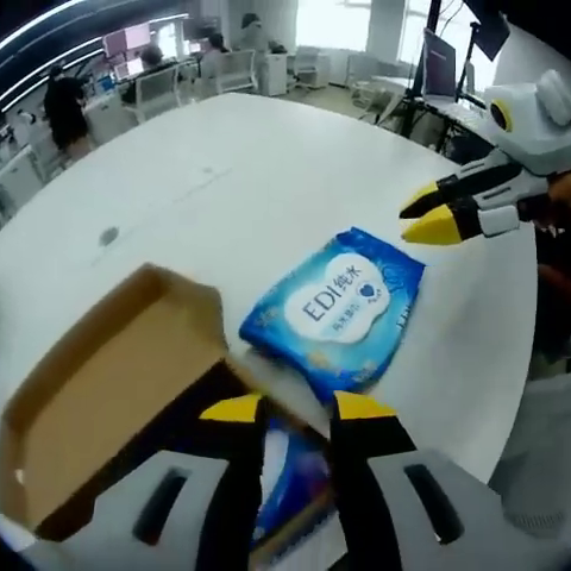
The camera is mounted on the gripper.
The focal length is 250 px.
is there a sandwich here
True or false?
false
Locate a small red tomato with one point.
not visible
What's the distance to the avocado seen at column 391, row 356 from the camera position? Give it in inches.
not in view
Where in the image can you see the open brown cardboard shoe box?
column 111, row 393
